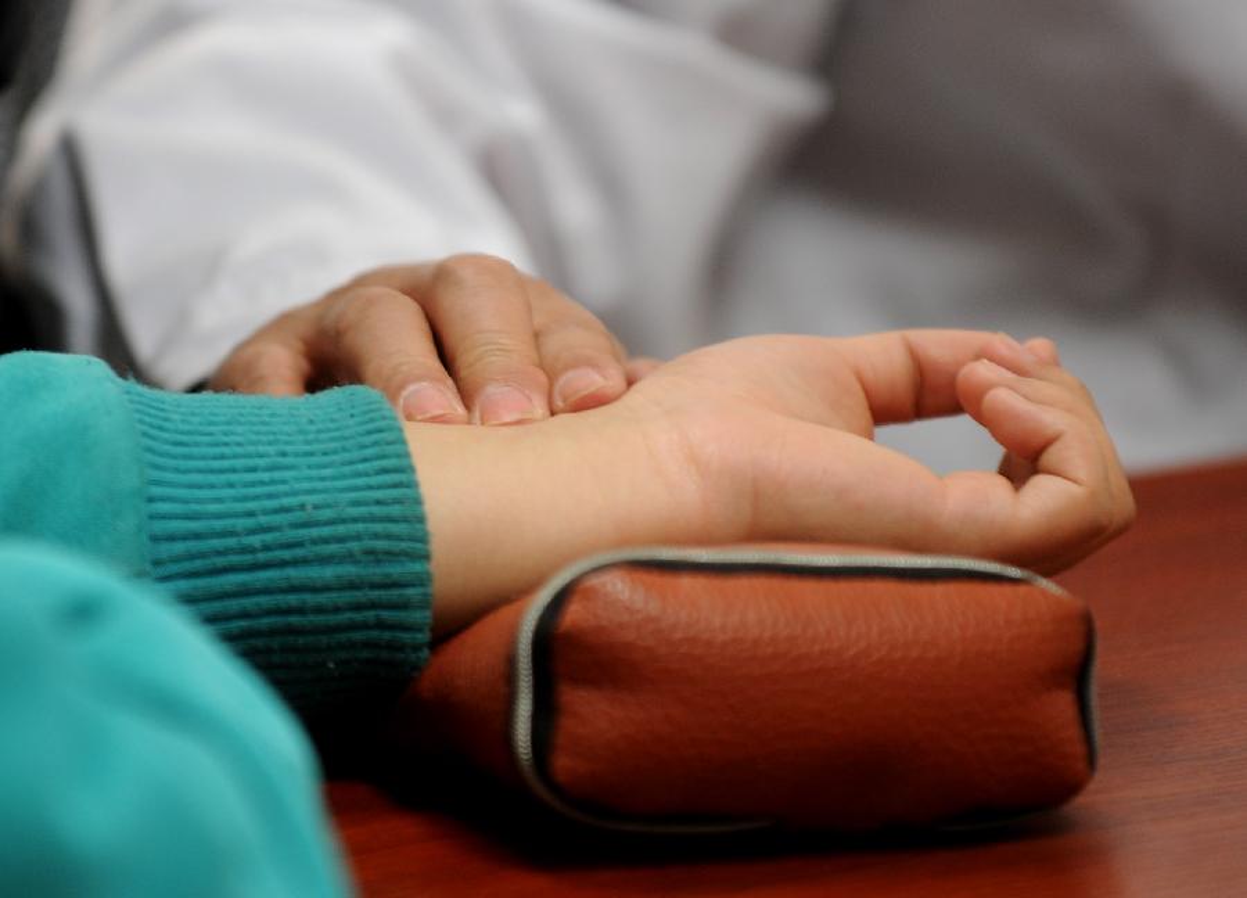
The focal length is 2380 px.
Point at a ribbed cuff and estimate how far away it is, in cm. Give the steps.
Location: (291, 535)
Opposite edges: (133, 383), (402, 685)
Apparent size = sqrt((402 - 133)^2 + (685 - 383)^2) = 404 px
True size: about 9.8 cm
Distance from the camera = focal length * true size / apparent size = 2380 * 9.8 / 404 = 57.7 cm
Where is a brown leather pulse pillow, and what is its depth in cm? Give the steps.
Location: (773, 692)
Opposite edges: (402, 703), (1089, 686)
Apparent size = sqrt((1089 - 402)^2 + (703 - 686)^2) = 687 px
True size: about 15.4 cm
Distance from the camera = focal length * true size / apparent size = 2380 * 15.4 / 687 = 53.4 cm
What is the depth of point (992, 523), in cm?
61.0
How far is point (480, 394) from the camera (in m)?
0.654
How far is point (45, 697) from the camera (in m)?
0.418
